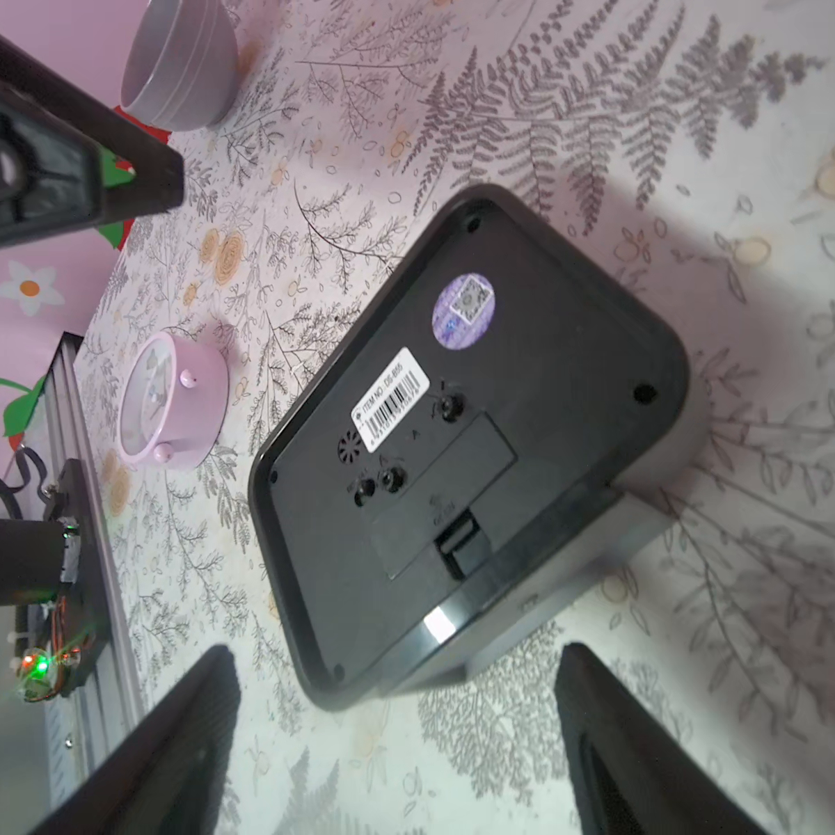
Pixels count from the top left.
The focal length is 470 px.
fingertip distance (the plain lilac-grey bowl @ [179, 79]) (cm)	41.7
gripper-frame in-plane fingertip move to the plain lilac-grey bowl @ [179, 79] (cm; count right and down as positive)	-16.8, -13.8
